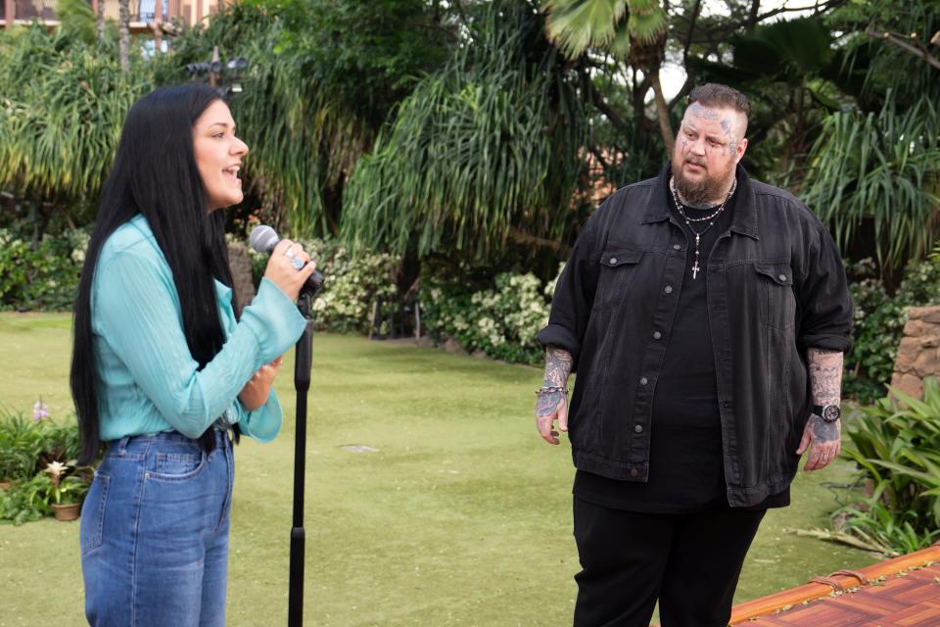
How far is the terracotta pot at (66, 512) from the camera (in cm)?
554.3
